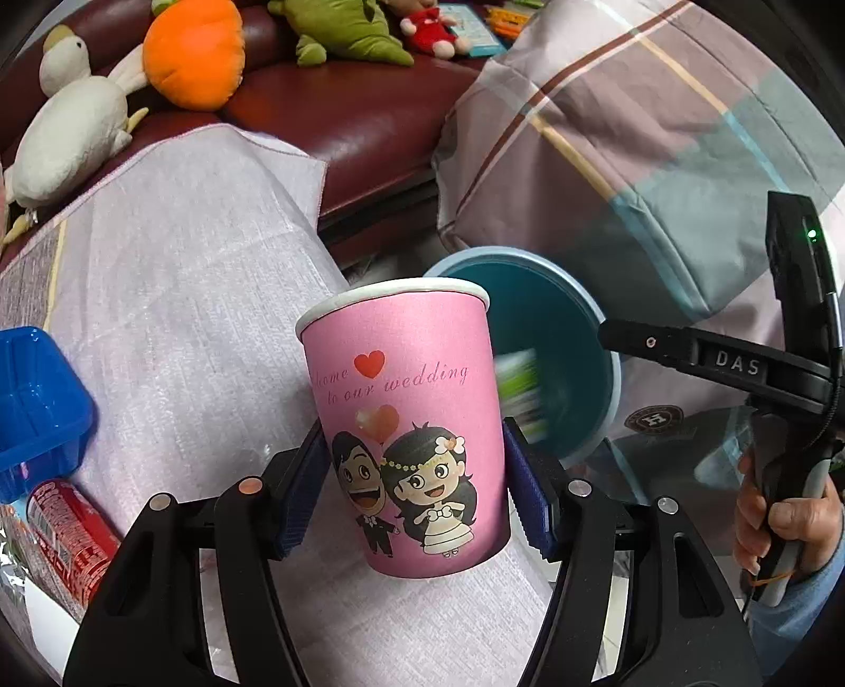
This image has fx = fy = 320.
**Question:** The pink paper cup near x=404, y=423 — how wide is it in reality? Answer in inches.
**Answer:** 2.2

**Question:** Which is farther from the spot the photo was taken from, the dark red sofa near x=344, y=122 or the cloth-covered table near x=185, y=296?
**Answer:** dark red sofa

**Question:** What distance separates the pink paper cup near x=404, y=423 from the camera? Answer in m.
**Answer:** 0.083

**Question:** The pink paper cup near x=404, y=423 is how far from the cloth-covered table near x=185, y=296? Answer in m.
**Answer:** 0.198

